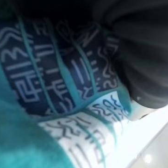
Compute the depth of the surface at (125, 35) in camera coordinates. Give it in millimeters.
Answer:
62 millimeters.
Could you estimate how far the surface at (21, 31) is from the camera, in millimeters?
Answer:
77 millimeters.
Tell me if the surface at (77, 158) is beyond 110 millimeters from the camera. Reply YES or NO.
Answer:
NO.
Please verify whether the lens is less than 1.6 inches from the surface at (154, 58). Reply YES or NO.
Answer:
NO.
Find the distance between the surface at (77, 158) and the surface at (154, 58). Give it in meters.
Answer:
0.053 meters.
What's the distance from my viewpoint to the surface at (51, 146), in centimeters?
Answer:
5.8 centimeters.
